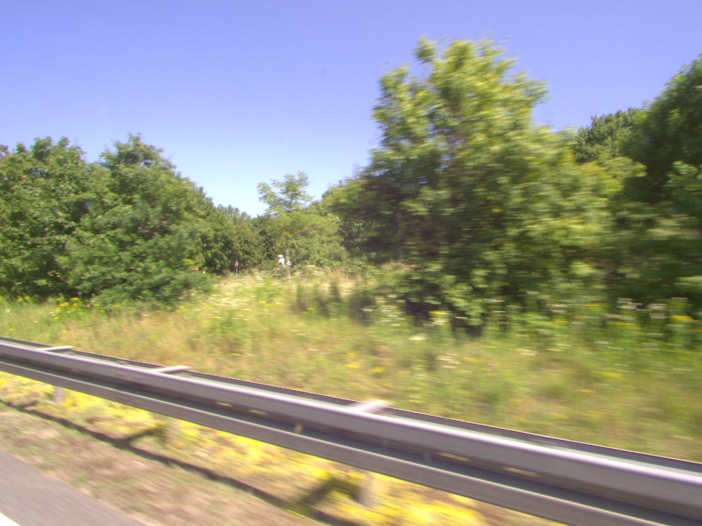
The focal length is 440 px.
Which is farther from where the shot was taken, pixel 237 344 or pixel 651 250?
pixel 237 344

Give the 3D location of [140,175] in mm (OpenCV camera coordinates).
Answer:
(-5322, -2135, 11374)

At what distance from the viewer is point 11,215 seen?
47.9 ft

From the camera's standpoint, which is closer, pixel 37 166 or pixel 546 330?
pixel 546 330

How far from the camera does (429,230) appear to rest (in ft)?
26.7

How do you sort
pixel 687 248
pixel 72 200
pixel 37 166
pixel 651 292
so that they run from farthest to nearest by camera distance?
pixel 37 166 > pixel 72 200 > pixel 651 292 > pixel 687 248

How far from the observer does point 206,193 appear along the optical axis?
66.3 m

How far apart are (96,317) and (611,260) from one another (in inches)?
381

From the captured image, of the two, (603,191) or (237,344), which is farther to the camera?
(237,344)

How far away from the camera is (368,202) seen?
25.1 ft

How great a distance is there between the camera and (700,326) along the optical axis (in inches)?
199

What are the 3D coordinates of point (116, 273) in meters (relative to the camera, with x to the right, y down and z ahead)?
(-5.85, 0.25, 11.21)

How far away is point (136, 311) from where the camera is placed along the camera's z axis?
9807mm

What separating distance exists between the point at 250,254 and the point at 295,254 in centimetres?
4092

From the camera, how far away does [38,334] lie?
991cm

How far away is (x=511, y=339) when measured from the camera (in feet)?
19.9

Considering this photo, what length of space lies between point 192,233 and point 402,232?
651 cm

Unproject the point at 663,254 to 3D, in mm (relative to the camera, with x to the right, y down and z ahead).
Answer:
(4083, -109, 5648)

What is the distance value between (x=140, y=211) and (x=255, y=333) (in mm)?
5585

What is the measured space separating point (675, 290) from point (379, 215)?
14.2 ft

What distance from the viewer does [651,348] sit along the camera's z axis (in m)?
5.46

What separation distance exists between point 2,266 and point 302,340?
13041mm

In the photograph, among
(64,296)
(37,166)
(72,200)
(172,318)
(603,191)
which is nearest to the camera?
(603,191)
